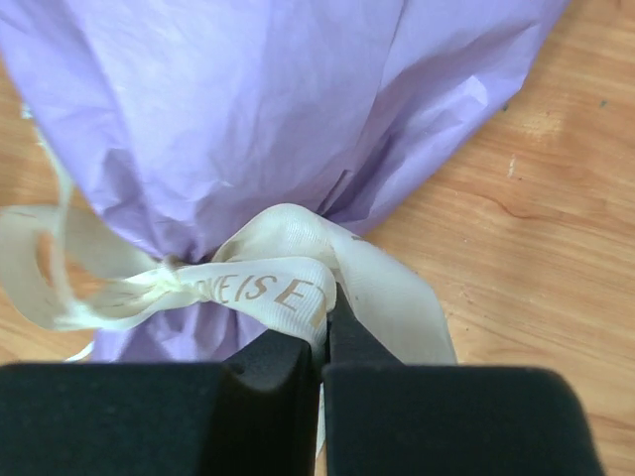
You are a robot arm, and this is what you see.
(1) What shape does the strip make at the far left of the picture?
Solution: A rounded loop
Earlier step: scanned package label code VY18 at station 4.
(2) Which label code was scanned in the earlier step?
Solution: VY18
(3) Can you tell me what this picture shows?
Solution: A dark gripper holds a cream ribbon with lettering on it, which is tied around gathered purple wrapping material on a wooden surface.
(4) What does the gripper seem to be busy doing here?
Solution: Pulling on a tied ribbon
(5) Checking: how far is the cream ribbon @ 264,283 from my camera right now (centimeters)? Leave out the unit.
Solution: 12.8
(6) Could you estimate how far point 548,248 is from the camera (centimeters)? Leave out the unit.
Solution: 20.0
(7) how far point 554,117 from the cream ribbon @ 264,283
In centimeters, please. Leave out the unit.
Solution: 16.4
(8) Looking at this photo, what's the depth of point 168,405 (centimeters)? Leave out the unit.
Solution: 3.2
